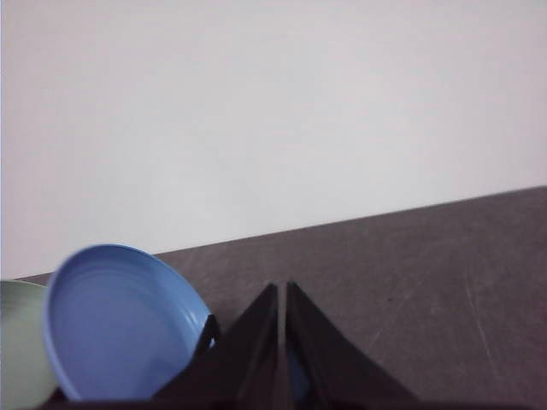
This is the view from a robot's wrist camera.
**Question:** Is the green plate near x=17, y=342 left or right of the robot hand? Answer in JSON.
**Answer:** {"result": "left"}

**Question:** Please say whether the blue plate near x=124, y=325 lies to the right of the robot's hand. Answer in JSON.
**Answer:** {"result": false}

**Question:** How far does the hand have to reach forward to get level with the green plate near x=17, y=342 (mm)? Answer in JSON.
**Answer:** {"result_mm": 220}

